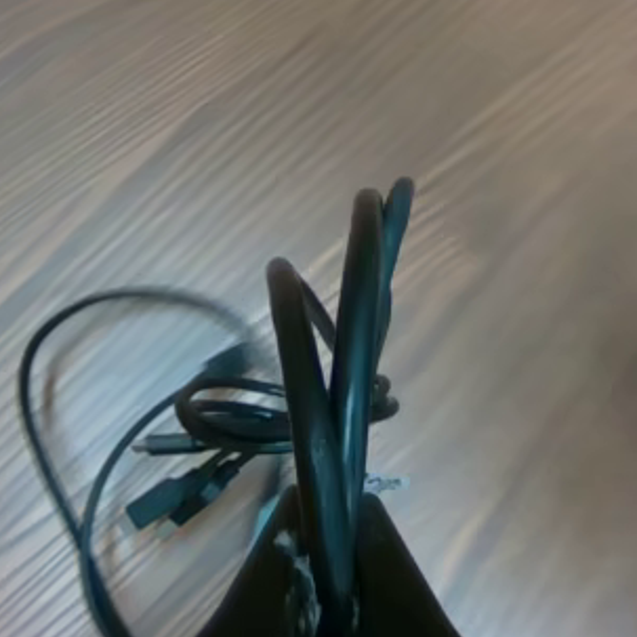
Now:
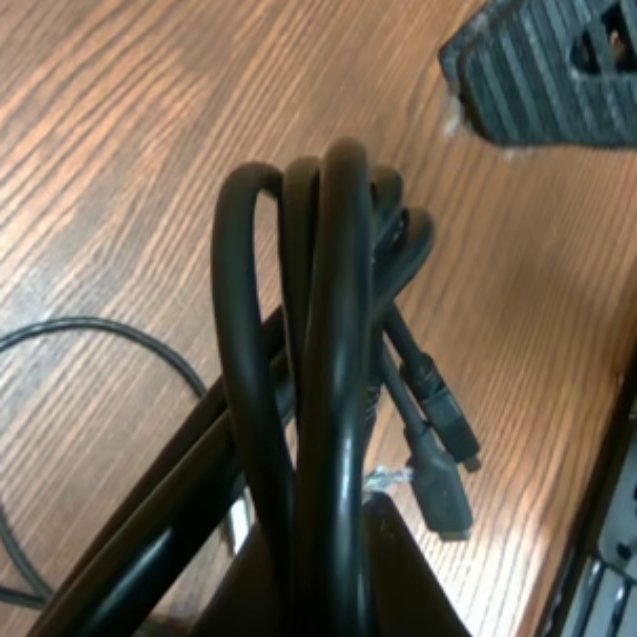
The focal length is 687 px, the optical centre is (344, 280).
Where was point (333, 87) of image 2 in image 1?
[587, 279]
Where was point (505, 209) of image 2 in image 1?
out of view
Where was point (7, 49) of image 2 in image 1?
[338, 209]
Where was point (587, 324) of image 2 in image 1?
out of view
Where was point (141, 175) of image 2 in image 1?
[418, 325]
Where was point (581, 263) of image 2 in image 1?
out of view
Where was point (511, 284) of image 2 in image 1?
out of view
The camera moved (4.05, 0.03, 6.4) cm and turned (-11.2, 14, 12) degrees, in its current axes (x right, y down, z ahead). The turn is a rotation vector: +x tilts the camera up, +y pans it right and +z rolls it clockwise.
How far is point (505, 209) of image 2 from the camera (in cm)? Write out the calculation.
Same point in image 1: out of view, so can't triangulate
Estimated depth ~ 40.7 cm
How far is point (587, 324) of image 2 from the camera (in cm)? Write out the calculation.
Same point in image 1: out of view, so can't triangulate
Estimated depth ~ 41.2 cm
